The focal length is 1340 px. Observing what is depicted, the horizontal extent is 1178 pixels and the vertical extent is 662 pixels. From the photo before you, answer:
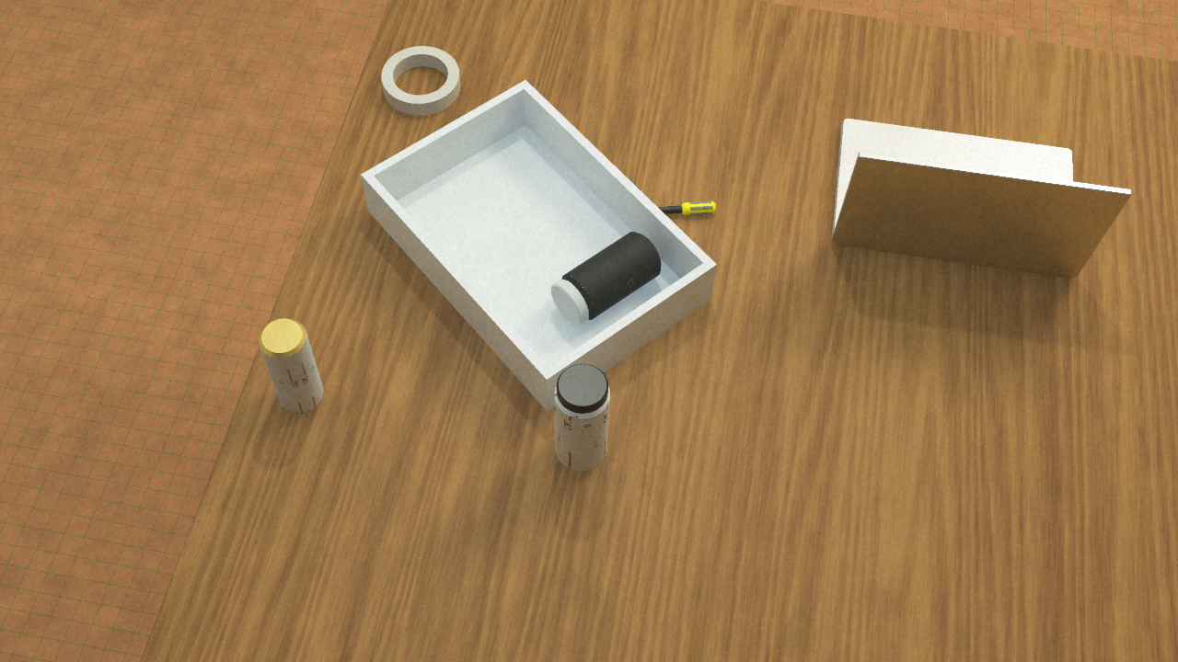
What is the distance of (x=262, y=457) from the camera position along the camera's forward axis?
155.5cm

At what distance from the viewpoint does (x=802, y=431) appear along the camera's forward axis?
1.584m

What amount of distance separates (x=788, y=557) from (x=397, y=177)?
2.250ft

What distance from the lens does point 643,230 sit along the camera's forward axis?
67.16 inches

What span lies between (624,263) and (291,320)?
1.326 feet

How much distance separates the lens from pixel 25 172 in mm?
2862

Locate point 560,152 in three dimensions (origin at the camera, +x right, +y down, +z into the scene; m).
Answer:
(-0.039, -0.238, 1.783)

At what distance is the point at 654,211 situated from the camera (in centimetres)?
166.2

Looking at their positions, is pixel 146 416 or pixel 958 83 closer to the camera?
pixel 958 83

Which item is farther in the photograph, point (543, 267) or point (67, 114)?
point (67, 114)

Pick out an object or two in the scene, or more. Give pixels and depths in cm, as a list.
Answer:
- screwdriver (691, 208): 173.9 cm
- laptop (967, 199): 159.2 cm

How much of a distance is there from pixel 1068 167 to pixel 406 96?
35.24 inches

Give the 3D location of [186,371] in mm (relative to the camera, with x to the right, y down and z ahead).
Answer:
(-781, 79, 2605)

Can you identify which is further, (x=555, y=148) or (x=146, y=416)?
(x=146, y=416)

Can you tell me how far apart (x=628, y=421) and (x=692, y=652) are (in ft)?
0.944

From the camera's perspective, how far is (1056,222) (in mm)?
1601

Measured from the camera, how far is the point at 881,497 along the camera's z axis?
1.540 meters

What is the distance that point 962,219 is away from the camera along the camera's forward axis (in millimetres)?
1629
